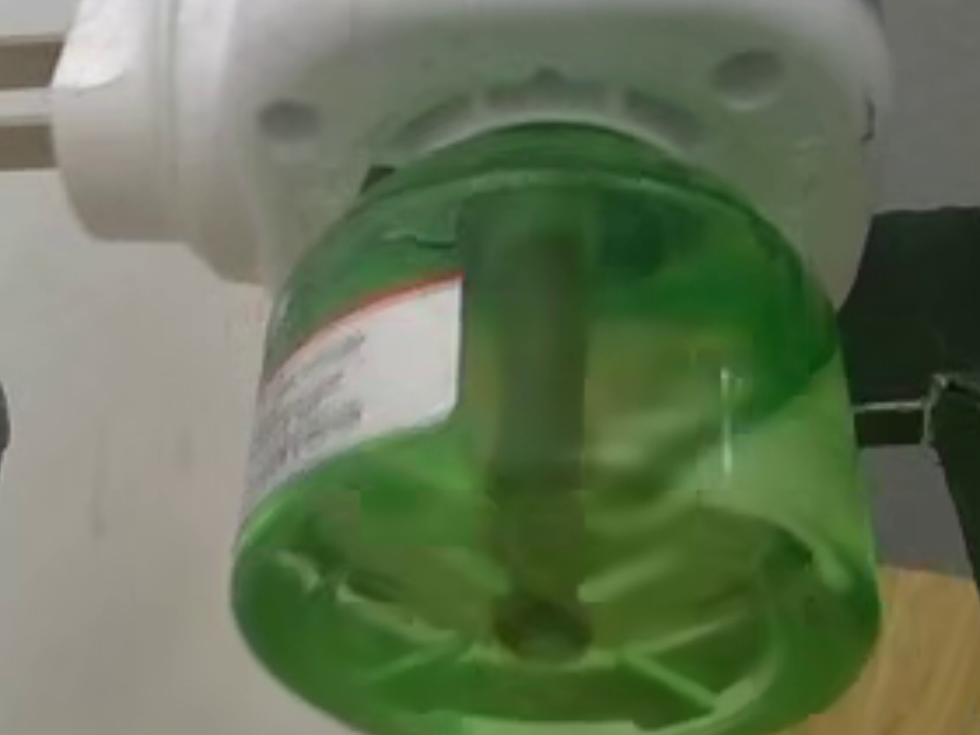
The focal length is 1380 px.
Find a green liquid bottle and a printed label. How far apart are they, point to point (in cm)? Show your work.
Green liquid bottle: pixel (558, 530), depth ~ 8.6 cm
Printed label: pixel (379, 372), depth ~ 8.7 cm
Offset across the image ~ 1.5 cm
Depth offset = 8.7 - 8.6 = 0.1 cm
Straight-line distance = sqrt(offset across the image**2 + depth offset**2) = sqrt(1.5**2 + 0.1**2) = 1.5 cm
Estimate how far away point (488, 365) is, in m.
0.086
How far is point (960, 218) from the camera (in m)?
0.141
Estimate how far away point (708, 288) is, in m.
0.091
